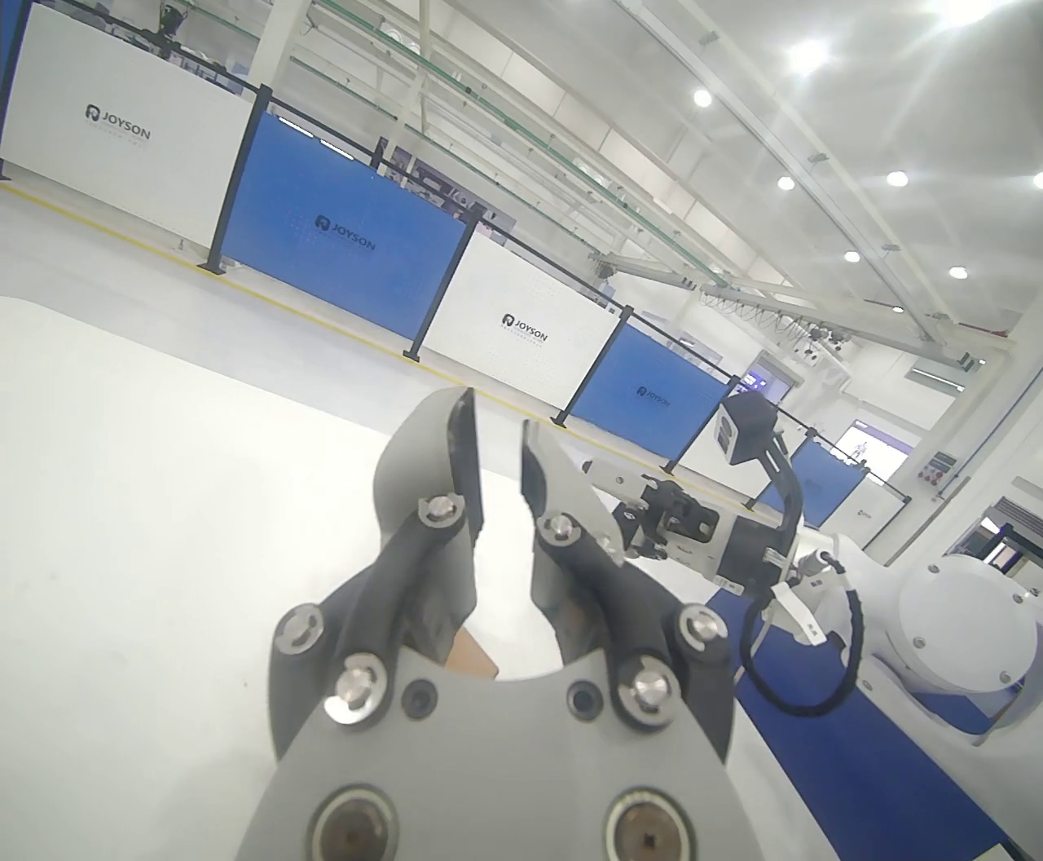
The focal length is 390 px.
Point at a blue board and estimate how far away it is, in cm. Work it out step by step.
Position in the image: (331, 228)
Endpoints: (241, 181), (442, 274)
Size in pixels = √((442 - 241)² + (274 - 181)²) = 221 px
True size ≈ 141.1 cm
Depth = focal length × true size / size in pixels = 390 × 141.1 / 221 = 249.0 cm
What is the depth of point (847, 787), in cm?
39.4
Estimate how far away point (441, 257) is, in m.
2.813
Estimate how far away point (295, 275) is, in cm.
275.9
